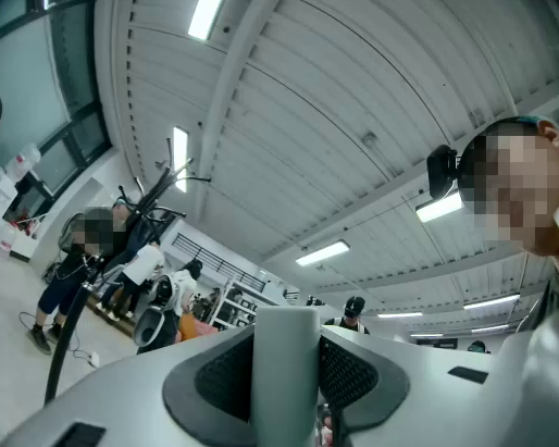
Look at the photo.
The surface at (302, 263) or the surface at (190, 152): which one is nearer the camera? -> the surface at (190, 152)
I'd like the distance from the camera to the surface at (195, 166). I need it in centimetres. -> about 252 centimetres
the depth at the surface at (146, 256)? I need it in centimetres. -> about 249 centimetres
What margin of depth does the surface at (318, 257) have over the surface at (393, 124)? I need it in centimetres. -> about 134 centimetres
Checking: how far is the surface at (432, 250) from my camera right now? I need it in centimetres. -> about 190 centimetres
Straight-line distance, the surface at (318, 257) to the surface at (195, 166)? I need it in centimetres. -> about 249 centimetres
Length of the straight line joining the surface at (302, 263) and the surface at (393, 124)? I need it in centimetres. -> about 242 centimetres
